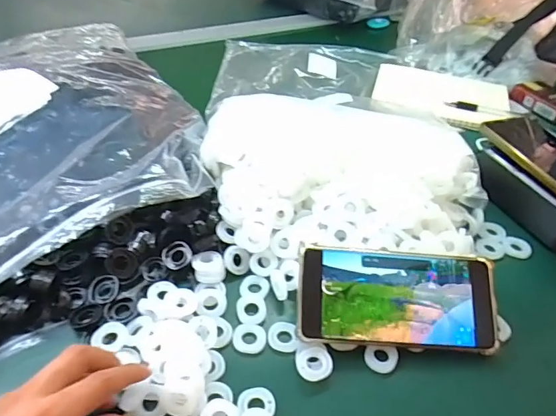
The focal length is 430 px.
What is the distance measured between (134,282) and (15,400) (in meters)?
0.147

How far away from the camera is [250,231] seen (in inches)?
16.07

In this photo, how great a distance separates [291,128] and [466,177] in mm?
194

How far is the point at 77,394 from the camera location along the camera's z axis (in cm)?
24.7

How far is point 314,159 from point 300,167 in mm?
20

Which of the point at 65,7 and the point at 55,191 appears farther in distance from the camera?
the point at 65,7

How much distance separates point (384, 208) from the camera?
421mm

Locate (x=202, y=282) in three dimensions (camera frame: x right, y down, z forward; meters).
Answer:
(-0.068, 0.067, 0.389)

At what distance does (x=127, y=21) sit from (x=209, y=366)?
0.791 metres

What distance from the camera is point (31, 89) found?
432 millimetres

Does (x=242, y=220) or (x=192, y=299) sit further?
(x=242, y=220)

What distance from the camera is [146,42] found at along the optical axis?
2.500ft

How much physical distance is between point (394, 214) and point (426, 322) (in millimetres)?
108

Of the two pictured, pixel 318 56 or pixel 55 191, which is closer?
pixel 55 191

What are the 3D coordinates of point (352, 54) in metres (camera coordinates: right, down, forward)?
(0.125, -0.258, 0.730)

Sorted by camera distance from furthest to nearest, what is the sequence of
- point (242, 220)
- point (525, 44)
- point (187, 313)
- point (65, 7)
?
point (65, 7), point (525, 44), point (242, 220), point (187, 313)

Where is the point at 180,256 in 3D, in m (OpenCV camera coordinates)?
(-0.090, 0.044, 0.397)

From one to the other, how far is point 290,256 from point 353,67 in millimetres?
433

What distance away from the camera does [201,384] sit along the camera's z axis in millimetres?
309

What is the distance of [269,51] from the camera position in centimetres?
71.0

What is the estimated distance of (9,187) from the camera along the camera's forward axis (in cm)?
37.7

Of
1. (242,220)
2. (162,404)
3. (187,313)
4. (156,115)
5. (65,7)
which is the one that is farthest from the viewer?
(65,7)

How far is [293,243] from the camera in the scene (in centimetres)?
41.1
